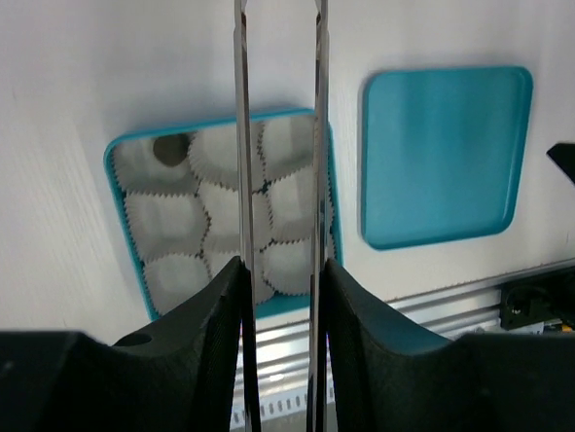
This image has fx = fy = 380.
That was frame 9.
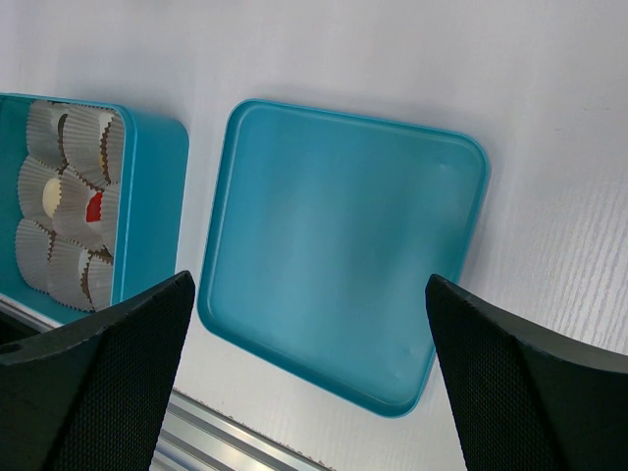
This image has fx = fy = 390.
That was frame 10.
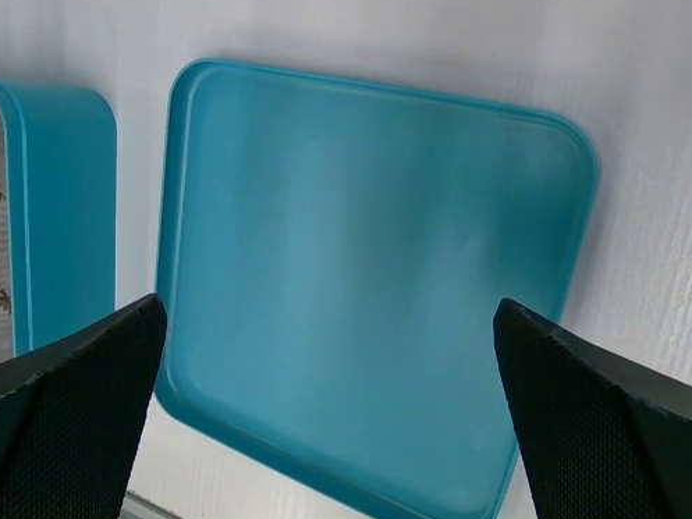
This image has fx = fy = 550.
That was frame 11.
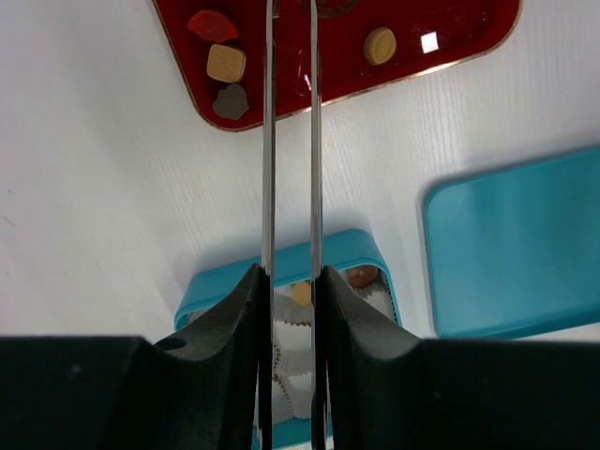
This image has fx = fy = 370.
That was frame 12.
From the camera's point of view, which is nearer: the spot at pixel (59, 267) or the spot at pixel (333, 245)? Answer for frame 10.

spot at pixel (333, 245)

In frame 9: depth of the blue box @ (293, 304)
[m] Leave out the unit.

0.382

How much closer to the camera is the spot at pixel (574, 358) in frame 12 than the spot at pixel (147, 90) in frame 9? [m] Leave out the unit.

0.296

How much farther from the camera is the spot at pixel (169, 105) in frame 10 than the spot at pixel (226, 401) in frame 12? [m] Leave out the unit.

0.262

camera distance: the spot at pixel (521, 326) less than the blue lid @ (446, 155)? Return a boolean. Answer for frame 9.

False

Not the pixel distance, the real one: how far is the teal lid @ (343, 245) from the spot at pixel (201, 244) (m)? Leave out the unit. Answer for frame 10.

0.127

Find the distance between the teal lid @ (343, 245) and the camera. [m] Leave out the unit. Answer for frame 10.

0.265

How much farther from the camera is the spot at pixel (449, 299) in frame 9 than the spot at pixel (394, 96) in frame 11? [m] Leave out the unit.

0.258

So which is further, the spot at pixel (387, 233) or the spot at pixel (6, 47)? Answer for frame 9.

spot at pixel (387, 233)

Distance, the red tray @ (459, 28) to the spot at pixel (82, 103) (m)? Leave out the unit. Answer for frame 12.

0.292

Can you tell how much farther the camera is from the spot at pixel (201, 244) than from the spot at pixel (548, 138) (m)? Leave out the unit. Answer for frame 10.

0.110

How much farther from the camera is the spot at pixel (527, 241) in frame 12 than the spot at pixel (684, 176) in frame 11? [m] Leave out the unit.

0.166

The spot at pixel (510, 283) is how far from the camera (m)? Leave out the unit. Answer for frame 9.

0.481

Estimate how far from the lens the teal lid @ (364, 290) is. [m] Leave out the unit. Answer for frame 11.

0.237

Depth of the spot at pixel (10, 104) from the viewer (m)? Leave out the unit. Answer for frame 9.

0.312

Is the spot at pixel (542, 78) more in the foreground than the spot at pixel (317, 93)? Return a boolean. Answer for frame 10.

True

